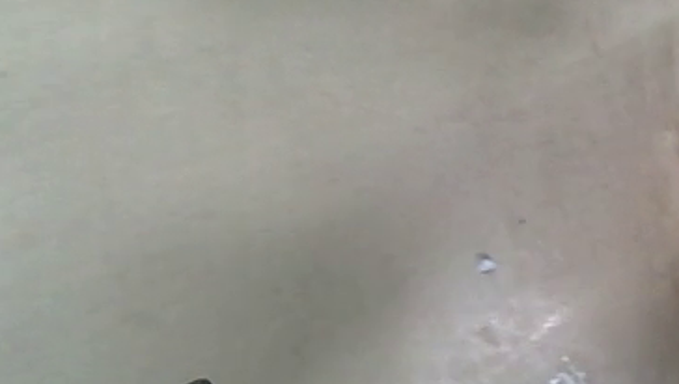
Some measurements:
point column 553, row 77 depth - 228 mm
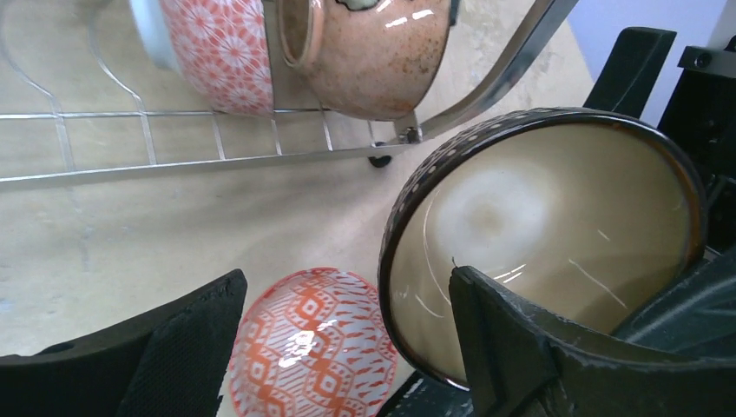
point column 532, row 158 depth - 142 mm
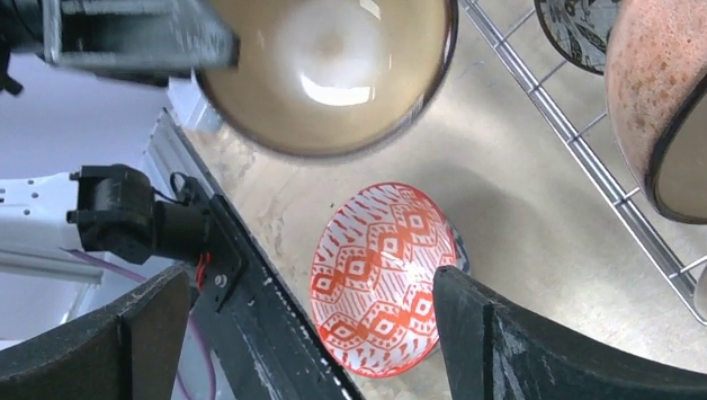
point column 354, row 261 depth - 348 mm
